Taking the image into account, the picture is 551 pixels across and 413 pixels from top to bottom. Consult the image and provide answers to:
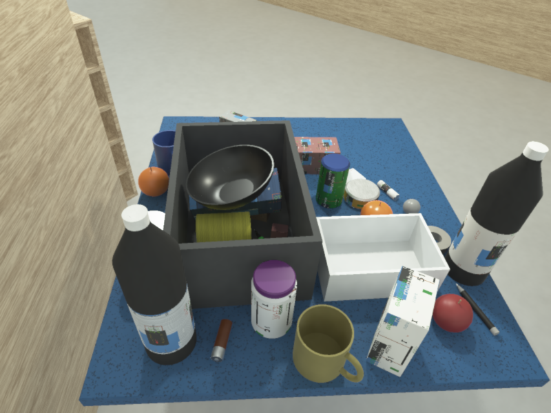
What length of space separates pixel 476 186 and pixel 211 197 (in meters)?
1.750

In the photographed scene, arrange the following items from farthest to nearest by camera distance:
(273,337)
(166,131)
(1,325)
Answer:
1. (166,131)
2. (1,325)
3. (273,337)

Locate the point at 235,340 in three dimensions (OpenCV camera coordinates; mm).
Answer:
(-71, 236, 682)

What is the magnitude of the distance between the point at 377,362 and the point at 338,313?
0.364ft

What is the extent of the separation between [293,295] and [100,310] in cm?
84.3

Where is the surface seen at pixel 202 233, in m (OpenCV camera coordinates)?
(-0.140, 0.052, 0.738)

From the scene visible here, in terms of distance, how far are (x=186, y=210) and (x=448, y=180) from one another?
166.4 centimetres

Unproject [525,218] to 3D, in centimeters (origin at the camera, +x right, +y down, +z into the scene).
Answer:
(43.0, 2.1, 66.4)

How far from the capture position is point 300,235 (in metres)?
0.764

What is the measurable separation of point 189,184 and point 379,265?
42.6 centimetres

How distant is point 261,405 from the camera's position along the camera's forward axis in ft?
3.955

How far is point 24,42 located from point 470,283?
1046 millimetres

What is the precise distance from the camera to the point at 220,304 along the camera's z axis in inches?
28.52

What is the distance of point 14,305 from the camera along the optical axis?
763 millimetres

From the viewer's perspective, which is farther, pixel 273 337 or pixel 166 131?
pixel 166 131

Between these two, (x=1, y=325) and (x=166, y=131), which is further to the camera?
(x=166, y=131)

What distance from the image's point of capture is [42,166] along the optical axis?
87.2cm

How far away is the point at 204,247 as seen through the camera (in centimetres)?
61.3

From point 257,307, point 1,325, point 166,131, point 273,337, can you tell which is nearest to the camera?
point 257,307

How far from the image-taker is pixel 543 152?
0.598 metres

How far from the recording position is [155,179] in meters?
0.903

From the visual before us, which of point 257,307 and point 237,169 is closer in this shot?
point 257,307

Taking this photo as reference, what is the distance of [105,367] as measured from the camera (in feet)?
2.092
